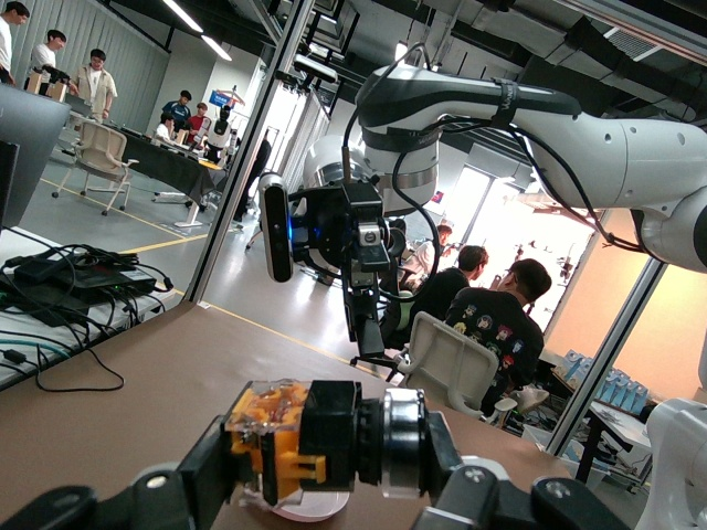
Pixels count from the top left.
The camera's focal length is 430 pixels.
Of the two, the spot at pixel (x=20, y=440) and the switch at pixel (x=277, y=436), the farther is the spot at pixel (x=20, y=440).
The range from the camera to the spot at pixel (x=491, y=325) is 212.7 cm.
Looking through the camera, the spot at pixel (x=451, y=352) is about 189.2 cm away.
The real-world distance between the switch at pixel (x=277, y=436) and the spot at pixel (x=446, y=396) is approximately 187.8 cm.
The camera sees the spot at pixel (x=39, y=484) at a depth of 53.0 cm.
